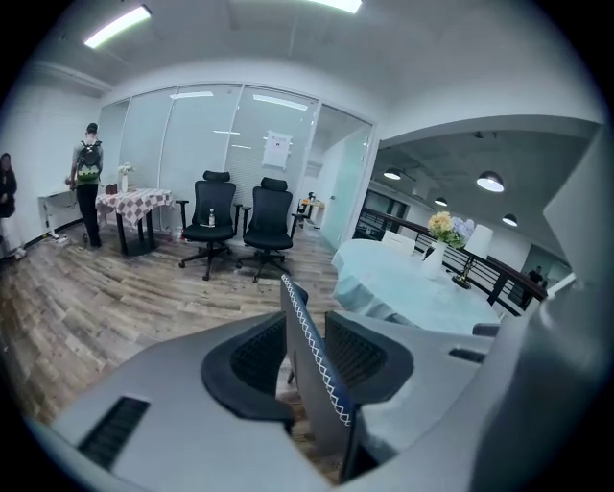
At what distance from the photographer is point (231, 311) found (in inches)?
41.05

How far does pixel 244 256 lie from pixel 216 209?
27.91 inches

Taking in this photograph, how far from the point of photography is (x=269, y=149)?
1728 mm

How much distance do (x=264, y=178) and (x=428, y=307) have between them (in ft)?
6.479

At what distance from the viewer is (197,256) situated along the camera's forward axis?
56.14 inches

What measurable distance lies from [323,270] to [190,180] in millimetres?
2298

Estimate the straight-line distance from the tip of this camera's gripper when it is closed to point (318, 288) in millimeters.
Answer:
1561

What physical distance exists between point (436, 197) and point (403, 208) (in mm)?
1451

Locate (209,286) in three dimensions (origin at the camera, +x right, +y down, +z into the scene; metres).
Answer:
(-0.918, 0.412, 1.211)

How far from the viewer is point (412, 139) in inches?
59.57

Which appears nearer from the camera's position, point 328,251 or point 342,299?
point 342,299

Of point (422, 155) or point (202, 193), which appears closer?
point (202, 193)

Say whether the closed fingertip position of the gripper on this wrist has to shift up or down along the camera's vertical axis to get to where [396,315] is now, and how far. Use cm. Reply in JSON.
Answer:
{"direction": "down", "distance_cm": 15.2}

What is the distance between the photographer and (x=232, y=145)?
1.607 m

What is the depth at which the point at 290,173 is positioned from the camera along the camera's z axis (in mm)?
1907

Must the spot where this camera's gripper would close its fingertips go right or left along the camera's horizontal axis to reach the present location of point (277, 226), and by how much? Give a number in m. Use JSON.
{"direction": "left", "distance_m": 0.361}

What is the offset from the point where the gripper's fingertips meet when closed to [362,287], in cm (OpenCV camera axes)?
(18.3, 9.6, 35.1)

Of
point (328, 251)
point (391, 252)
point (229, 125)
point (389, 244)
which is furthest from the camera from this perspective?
point (328, 251)

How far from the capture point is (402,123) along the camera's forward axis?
148.2 centimetres

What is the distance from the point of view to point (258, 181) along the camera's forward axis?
184.1cm

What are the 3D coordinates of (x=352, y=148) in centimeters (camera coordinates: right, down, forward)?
(89.5, -182.1, 240.5)

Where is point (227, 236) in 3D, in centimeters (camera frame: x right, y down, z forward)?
(-77.7, -6.9, 134.7)

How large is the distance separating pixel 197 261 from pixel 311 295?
4.574 feet

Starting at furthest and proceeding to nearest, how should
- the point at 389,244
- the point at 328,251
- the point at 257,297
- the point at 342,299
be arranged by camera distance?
the point at 328,251 > the point at 257,297 > the point at 389,244 > the point at 342,299

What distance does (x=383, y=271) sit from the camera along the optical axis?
580 millimetres

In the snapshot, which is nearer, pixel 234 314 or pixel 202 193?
pixel 234 314

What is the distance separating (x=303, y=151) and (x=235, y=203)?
1.197 meters
